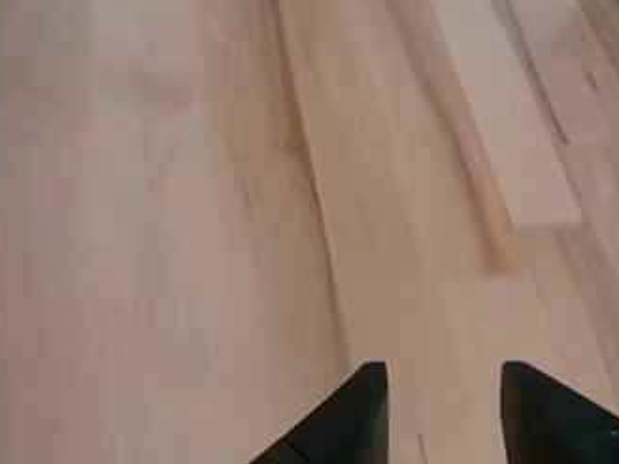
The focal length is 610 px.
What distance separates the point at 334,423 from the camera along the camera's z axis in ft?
0.253

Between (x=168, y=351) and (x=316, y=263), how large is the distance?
0.226 feet

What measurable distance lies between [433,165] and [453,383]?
11.4 centimetres

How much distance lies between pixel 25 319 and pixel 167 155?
9.0cm

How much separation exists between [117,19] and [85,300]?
0.155 m

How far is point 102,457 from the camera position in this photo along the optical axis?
20.7 cm

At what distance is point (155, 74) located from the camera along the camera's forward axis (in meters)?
0.306

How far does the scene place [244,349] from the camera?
0.234 metres

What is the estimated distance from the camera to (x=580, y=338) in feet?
0.842

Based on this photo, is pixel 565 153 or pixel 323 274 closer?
pixel 323 274

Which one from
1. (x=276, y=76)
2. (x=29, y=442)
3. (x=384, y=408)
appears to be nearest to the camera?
(x=384, y=408)

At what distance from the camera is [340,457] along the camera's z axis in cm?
6.8

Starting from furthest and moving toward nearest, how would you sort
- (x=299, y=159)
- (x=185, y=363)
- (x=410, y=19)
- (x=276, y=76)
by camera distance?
(x=410, y=19), (x=276, y=76), (x=299, y=159), (x=185, y=363)

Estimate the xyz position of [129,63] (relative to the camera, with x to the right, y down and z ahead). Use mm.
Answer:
(-83, -78, 308)

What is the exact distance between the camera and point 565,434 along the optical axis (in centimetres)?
7.2

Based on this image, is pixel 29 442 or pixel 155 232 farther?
pixel 155 232

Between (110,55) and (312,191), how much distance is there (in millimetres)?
116

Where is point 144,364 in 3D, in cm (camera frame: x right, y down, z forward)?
(-5.8, 4.8, 22.6)

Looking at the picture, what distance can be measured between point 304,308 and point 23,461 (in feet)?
0.353

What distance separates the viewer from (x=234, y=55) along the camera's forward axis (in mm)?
322

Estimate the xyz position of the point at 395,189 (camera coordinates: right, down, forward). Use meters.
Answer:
(0.041, -0.020, 0.288)

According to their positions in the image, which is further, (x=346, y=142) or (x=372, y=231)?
(x=346, y=142)

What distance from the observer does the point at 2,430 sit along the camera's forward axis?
20.8 centimetres
